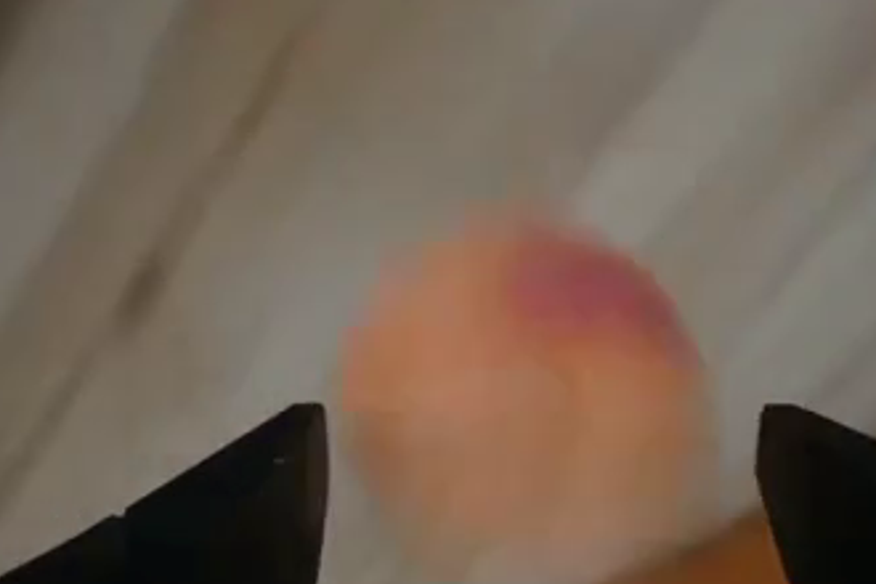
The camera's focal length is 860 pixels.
(1) Are my finger tips less than 44 mm off from the peach at (521, 378)?
Solution: No.
